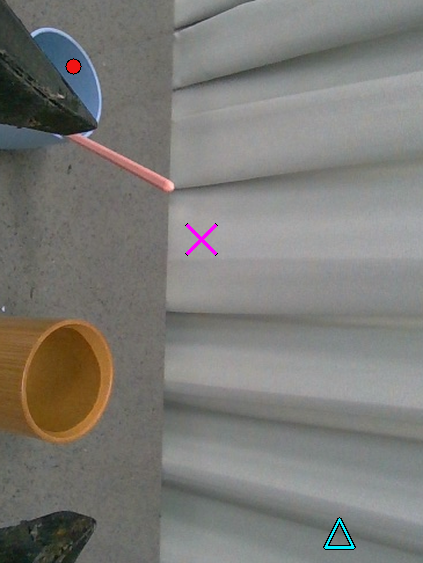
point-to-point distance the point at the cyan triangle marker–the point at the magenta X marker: 40.5 cm
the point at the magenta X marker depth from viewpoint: 62.0 cm
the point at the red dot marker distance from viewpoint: 35.2 cm
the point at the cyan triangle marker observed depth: 57.0 cm
